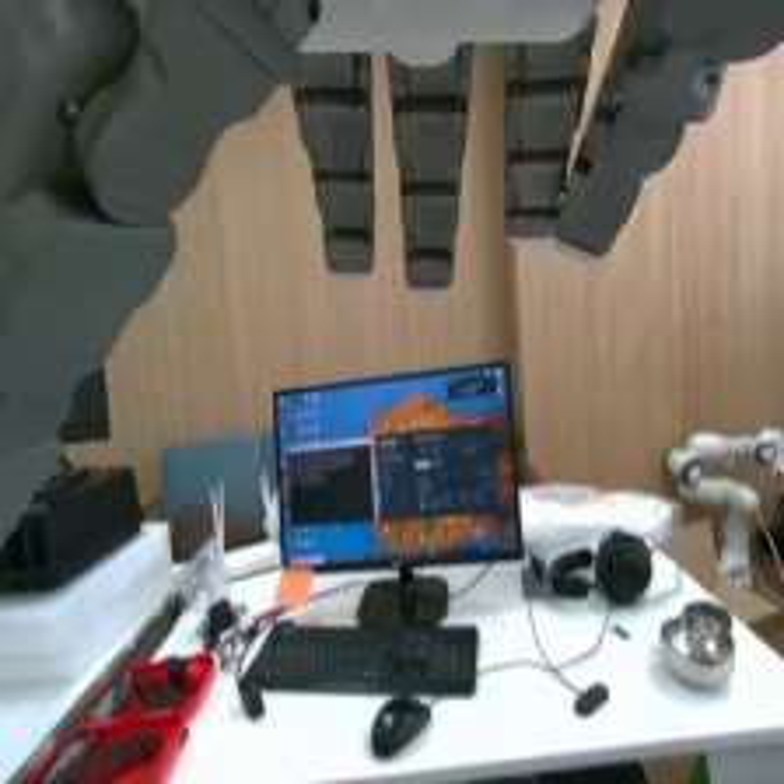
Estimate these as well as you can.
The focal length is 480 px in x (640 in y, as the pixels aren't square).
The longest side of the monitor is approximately 0.53 meters.
